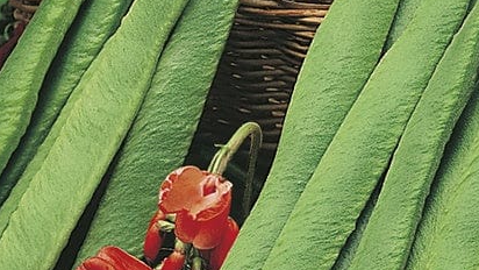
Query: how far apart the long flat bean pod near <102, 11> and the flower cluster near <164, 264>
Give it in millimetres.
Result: 91
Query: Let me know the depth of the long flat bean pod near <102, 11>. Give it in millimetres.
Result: 613
